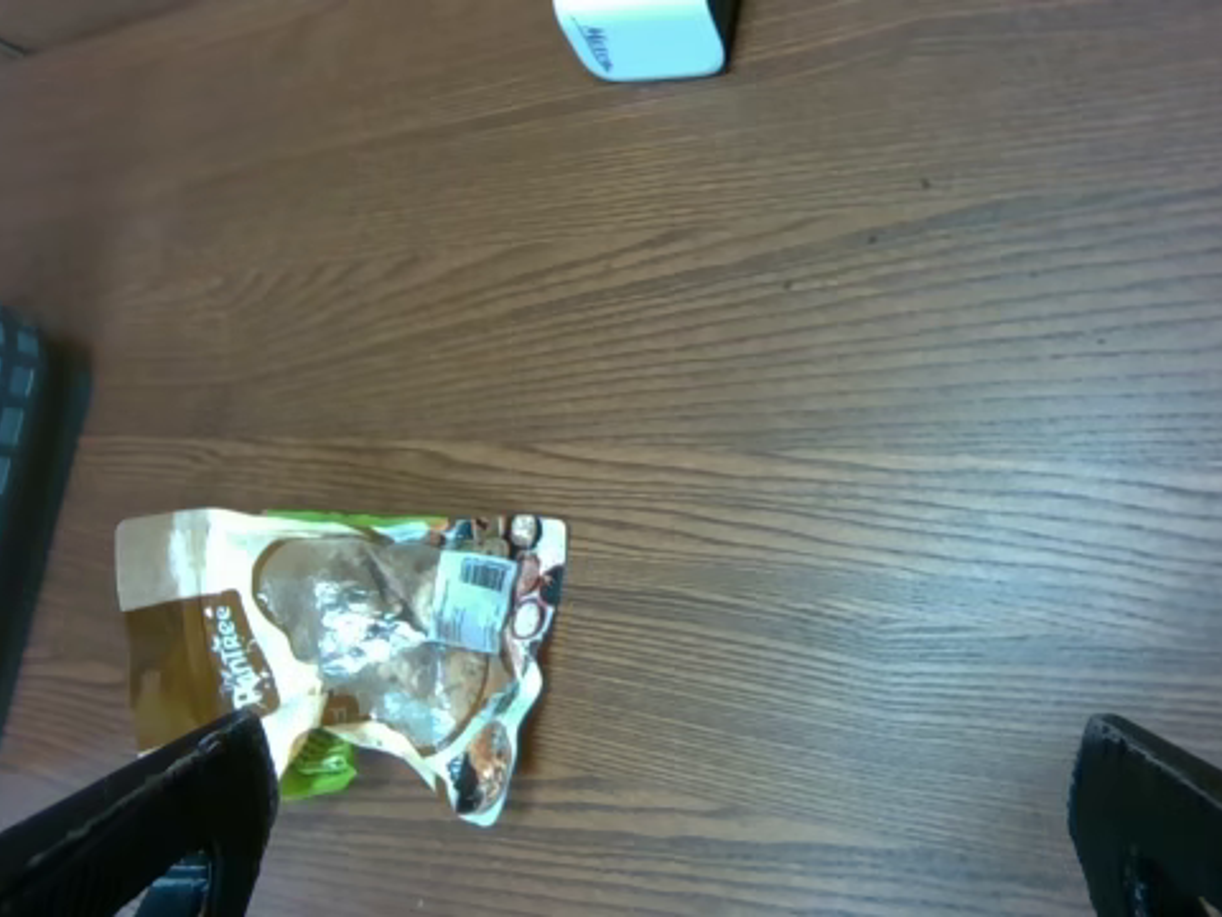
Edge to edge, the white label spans 3.7 cm.
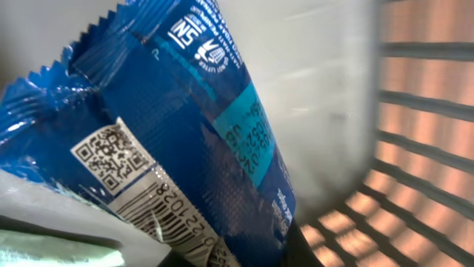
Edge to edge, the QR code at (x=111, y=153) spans 1.2 cm.
